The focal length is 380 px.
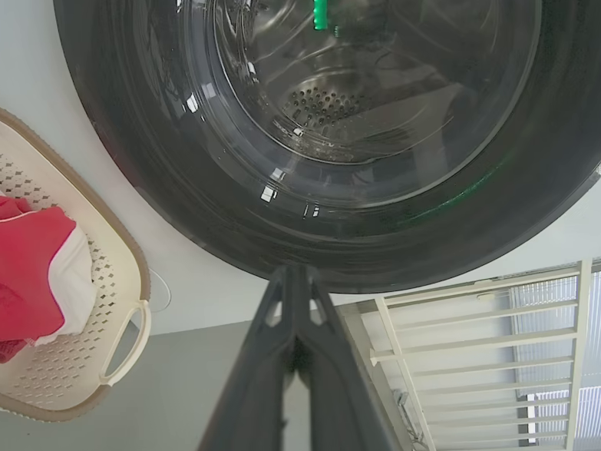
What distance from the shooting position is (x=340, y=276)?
0.43m

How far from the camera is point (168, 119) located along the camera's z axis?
1.156 feet

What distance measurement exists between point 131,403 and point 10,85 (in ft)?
1.57

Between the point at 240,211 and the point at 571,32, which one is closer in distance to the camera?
the point at 571,32

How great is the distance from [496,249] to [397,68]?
204mm

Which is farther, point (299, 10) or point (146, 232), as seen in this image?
point (146, 232)

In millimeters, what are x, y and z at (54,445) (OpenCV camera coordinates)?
(-309, 276, 464)

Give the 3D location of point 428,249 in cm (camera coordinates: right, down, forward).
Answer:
(13.5, 2.5, 40.1)

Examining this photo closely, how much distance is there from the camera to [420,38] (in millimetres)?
338

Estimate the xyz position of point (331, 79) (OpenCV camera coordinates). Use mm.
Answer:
(31, -147, 376)

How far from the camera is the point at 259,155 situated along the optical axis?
41.7 centimetres

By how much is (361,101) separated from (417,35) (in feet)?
0.26

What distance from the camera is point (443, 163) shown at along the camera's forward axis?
0.38 metres

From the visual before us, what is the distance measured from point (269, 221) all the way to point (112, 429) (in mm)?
410

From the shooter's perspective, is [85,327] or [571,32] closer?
[571,32]

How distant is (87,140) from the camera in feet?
1.34

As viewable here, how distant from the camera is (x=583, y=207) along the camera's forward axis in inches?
15.51

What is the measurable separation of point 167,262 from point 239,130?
214mm

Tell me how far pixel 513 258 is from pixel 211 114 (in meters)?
0.38

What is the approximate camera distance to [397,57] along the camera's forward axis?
0.35 meters

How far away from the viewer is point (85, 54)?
12.48 inches
